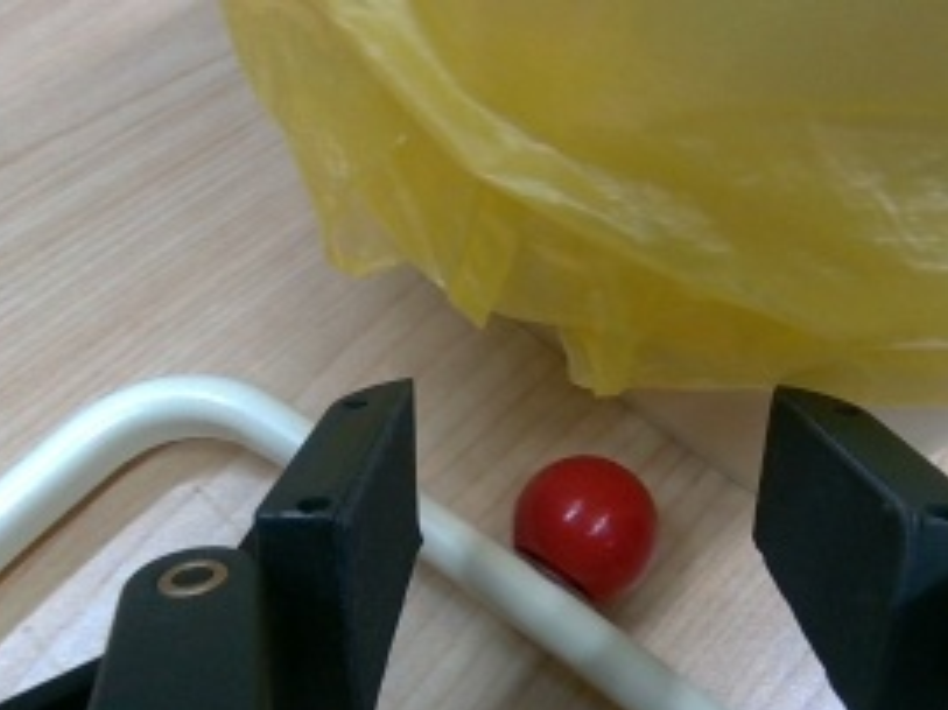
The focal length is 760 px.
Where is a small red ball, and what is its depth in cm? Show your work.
Location: (585, 526)
Edges: (530, 479), (649, 564)
Size in the image = √((649 - 530)² + (564 - 479)²) = 146 px
Physical size ≈ 2.4 cm
Distance = focal length × physical size / size in the image = 760 × 2.4 / 146 = 12.5 cm
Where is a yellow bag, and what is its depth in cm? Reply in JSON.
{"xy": [830, 194], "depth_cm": 6.6}
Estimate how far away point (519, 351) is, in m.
0.161
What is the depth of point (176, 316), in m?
0.162
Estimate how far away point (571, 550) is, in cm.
12.4
